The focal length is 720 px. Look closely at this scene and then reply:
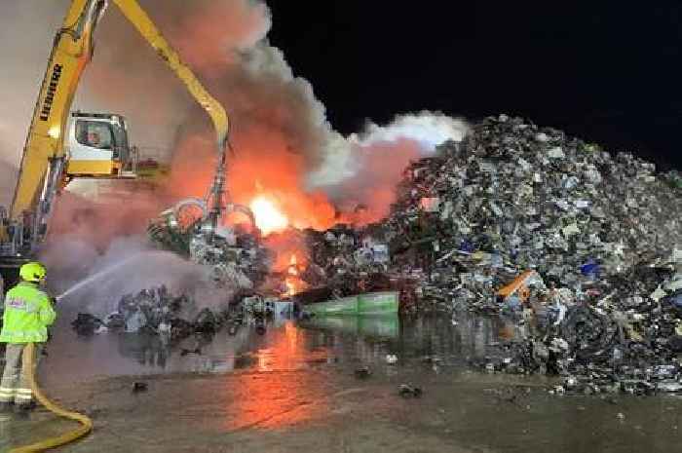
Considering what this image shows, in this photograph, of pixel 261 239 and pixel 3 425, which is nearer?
pixel 3 425

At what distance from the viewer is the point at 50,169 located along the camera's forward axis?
36.4 ft

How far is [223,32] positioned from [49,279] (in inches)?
474

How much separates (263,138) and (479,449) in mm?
19341

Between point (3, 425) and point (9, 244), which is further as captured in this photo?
point (9, 244)

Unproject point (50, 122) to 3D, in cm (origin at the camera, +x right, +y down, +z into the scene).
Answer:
(-447, -160, 1109)

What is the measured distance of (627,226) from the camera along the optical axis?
16.1 m

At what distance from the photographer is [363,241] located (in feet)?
54.2

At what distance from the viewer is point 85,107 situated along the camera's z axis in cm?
2147

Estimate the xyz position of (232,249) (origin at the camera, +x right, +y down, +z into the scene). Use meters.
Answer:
(-2.16, 0.46, 14.32)

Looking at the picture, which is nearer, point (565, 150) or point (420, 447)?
point (420, 447)

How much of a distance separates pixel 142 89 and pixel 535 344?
18.0m

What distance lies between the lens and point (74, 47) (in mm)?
11109

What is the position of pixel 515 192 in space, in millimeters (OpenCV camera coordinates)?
(3950, -770, 16297)

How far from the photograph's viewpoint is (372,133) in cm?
2219

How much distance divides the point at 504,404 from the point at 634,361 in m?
1.99

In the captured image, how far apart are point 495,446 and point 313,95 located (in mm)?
19008

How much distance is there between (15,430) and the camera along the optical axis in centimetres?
494

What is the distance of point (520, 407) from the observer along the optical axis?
18.1ft

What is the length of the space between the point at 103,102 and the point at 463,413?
19.1m

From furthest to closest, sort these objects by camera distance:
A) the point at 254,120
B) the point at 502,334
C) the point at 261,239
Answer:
the point at 254,120 → the point at 261,239 → the point at 502,334

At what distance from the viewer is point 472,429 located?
4.92m

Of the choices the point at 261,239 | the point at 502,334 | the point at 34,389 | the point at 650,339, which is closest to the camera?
the point at 34,389
